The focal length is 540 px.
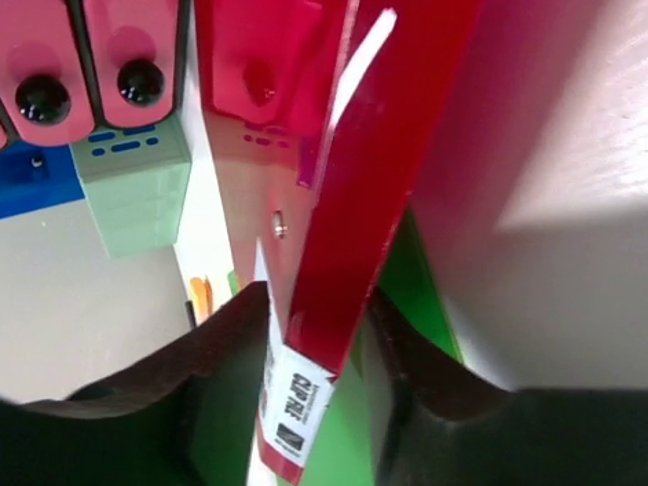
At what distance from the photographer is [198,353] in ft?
0.310

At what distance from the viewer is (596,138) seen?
0.277 feet

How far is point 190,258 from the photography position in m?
0.640

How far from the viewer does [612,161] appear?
0.083m

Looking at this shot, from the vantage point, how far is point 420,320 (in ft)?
0.494

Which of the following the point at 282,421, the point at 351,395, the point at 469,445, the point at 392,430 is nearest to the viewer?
the point at 469,445

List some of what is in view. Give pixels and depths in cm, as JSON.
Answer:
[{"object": "red folder", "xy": [391, 106], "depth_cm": 9.0}]

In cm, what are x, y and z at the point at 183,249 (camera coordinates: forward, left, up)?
(70.1, 18.1, -0.8)

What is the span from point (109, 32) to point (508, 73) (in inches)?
10.54

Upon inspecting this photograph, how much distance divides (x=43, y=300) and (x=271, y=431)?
2.426 ft

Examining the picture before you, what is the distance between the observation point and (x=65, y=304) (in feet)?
2.651

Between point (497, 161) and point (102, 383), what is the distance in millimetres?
81

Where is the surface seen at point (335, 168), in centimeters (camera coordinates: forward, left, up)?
(10.1, -0.2, 1.4)

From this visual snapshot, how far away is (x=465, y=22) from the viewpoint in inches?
3.09

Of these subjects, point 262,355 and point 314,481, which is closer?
point 262,355

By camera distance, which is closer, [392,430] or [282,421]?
[392,430]

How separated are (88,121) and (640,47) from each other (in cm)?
37.3

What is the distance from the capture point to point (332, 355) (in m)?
0.139
